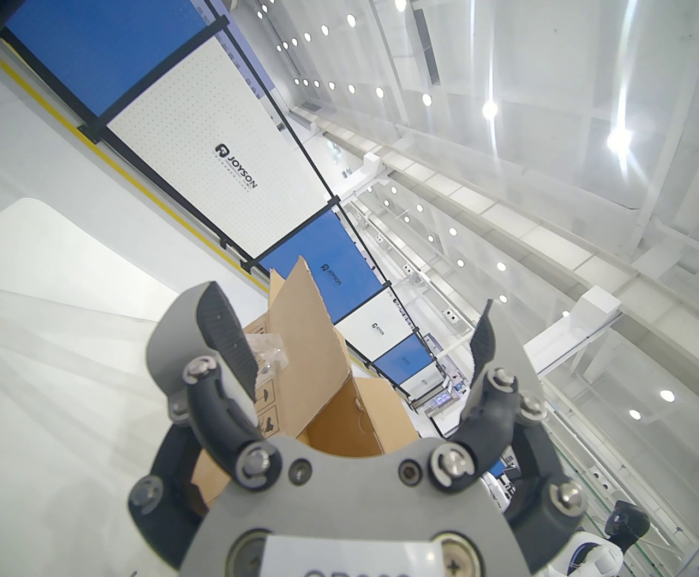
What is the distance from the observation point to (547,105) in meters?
4.430

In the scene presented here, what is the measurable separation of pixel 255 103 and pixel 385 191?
7.571 meters

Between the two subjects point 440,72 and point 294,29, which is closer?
point 440,72

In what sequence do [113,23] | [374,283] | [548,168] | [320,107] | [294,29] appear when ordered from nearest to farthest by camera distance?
[113,23], [374,283], [548,168], [294,29], [320,107]

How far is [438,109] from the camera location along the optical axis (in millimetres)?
6286

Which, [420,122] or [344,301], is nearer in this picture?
[344,301]

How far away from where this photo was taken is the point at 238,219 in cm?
232.8

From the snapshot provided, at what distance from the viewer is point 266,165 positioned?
2.155 meters

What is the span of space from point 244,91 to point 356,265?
6.493ft

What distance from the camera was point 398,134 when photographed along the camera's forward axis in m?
7.973

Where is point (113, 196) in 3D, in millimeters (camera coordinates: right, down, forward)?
(-1451, -552, 1480)

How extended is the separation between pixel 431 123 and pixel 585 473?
34.042ft

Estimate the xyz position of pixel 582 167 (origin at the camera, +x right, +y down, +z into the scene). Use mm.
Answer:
(4266, -2292, 4635)

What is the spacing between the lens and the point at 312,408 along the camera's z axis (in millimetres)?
275

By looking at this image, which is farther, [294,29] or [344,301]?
[294,29]

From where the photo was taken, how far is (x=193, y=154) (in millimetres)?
1909

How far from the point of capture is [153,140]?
5.750 feet

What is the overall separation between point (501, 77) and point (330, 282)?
5.239 metres

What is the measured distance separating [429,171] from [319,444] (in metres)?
8.529

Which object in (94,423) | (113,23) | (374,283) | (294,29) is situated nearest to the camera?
(94,423)

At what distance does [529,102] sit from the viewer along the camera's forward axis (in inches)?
182.49

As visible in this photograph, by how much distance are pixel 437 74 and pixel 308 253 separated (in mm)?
5816

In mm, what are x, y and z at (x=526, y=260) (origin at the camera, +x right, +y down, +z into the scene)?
(4164, -701, 6287)
